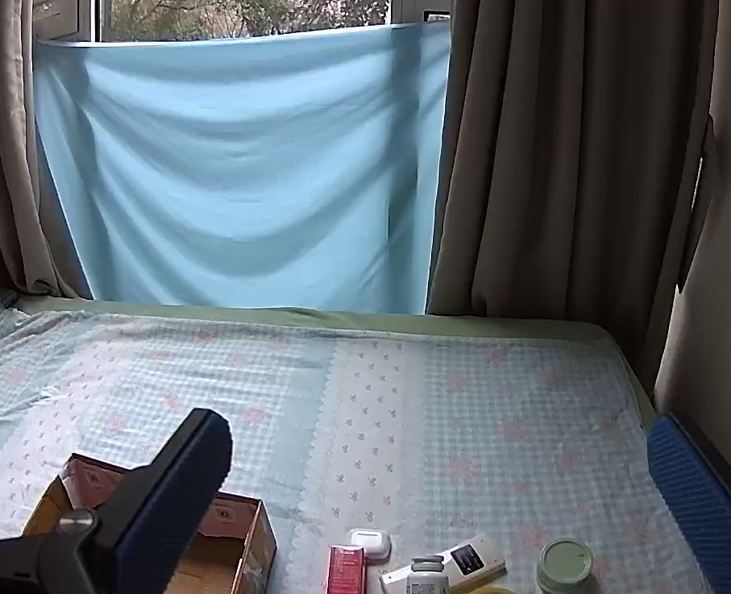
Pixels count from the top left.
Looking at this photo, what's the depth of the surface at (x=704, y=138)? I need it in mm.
approx. 758 millimetres
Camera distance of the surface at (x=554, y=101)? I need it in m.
approx. 0.86 metres
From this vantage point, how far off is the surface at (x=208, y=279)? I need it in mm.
approx. 1373 millimetres
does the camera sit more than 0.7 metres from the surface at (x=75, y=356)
yes
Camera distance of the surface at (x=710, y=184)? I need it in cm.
approx. 78 centimetres
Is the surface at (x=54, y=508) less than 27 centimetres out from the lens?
no
